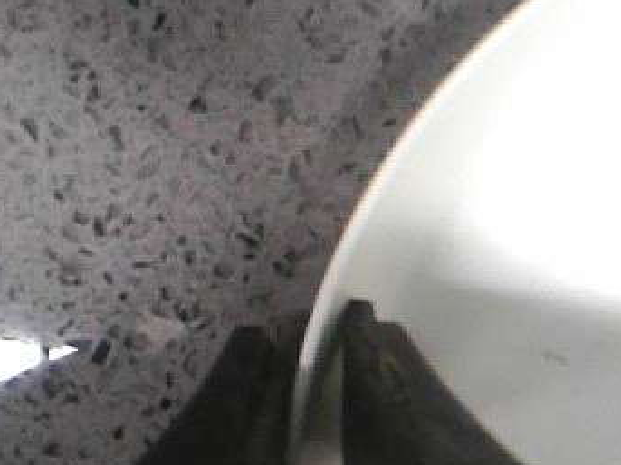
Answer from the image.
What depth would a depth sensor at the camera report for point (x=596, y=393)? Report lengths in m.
0.136 metres
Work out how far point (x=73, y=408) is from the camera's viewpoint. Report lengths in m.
0.127 metres
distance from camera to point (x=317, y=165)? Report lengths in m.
0.127 metres
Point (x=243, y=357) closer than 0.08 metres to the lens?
No
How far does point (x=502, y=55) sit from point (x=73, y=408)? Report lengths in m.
0.079 metres
